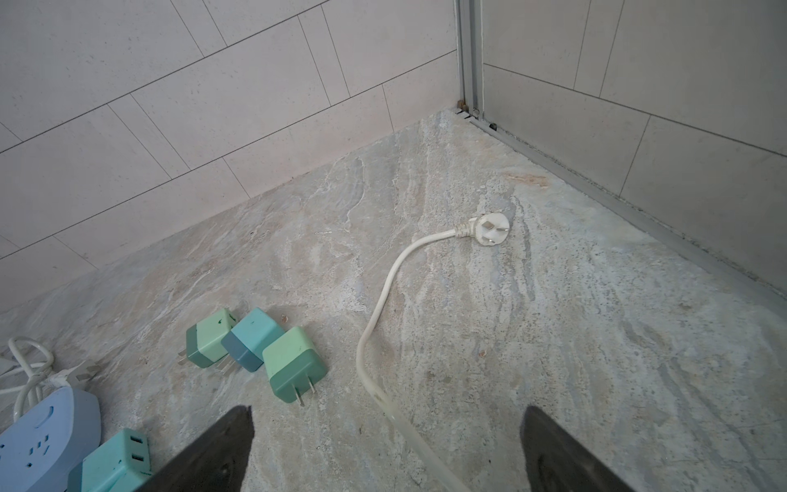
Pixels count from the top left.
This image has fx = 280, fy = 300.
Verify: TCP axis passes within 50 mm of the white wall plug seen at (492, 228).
No
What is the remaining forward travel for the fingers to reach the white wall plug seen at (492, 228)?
7 in
